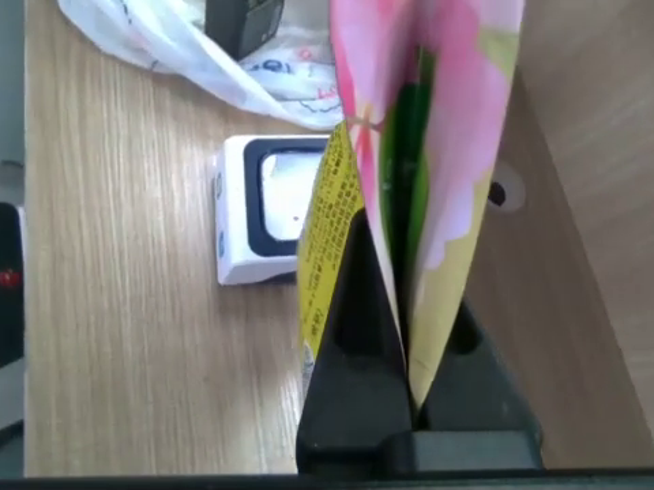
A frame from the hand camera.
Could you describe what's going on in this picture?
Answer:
A black gripper is holding a thin, colourful package with pink floral patterns and a yellow side covered in small print. Behind it, on a wood-grain surface, there is a white box-shaped object with a dark-framed panel and a crumpled white plastic bag.
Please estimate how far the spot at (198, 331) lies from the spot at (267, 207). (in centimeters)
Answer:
roughly 9.4 centimetres
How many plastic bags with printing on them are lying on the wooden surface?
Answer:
Just one.
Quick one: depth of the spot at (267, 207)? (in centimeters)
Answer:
roughly 27.2 centimetres
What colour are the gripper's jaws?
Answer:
The gripper's jaws are black.
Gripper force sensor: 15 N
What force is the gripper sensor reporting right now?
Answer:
15 N.
